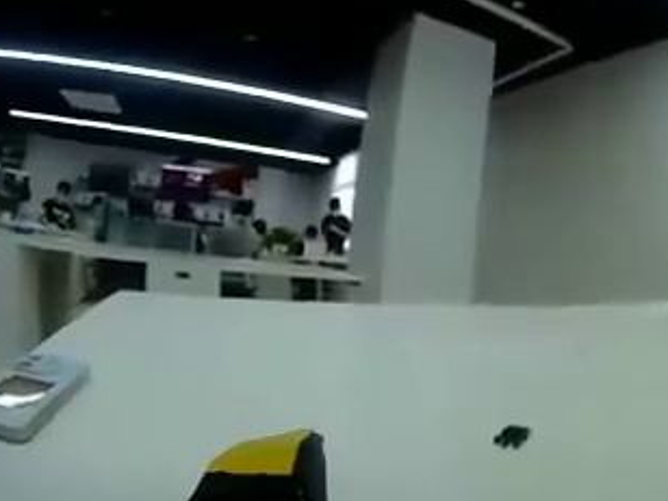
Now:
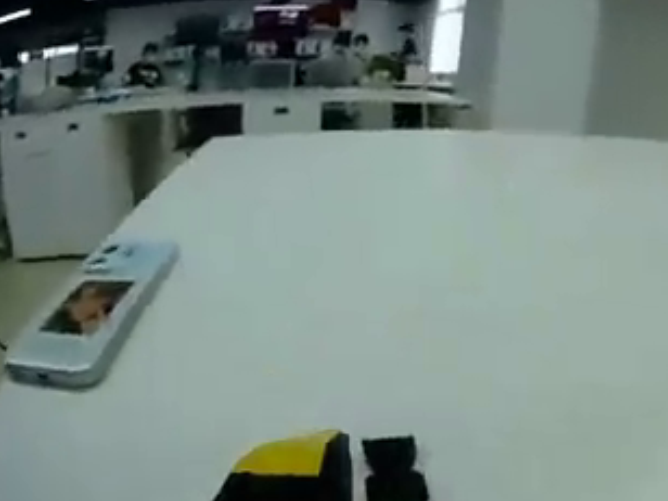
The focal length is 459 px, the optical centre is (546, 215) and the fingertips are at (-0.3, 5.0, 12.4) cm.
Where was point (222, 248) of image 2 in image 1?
[131, 375]
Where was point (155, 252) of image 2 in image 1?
[72, 366]
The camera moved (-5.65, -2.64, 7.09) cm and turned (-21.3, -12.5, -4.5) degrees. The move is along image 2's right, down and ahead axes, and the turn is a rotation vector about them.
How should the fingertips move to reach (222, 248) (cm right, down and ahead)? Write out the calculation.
Same point in image 1: (131, 375)
Lens distortion: too large to triangulate
Depth ≈ 25.2 cm
Right of the camera ≈ -21.9 cm
Down from the camera ≈ 2.2 cm
Offset = (right, down, depth) − fingertips = (-21.9, 2.2, 25.2) − (-0.3, 5.0, 12.4) = (-21.6, -2.8, 12.8) cm
If I closed now, would that point be between the fingertips? no
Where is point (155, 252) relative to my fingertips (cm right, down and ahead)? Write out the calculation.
Same point in image 1: (72, 366)
Lens distortion: too large to triangulate
Depth ≈ 20.8 cm
Right of the camera ≈ -24.5 cm
Down from the camera ≈ 2.3 cm
Offset = (right, down, depth) − fingertips = (-24.5, 2.3, 20.8) − (-0.3, 5.0, 12.4) = (-24.2, -2.7, 8.4) cm
If I closed now, would that point be between the fingertips? no
